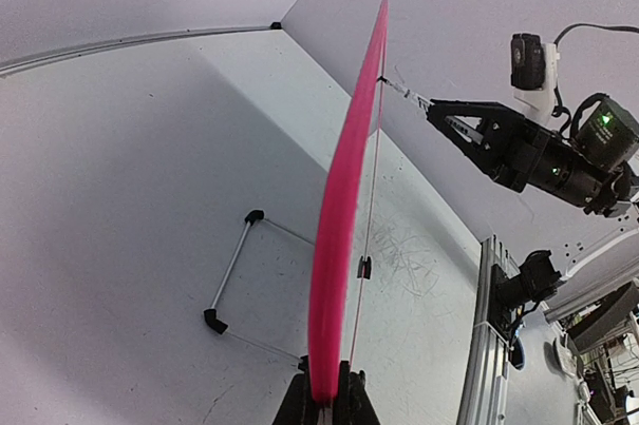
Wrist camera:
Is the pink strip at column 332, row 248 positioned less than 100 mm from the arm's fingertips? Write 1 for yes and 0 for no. 1
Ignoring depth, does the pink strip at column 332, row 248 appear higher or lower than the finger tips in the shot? higher
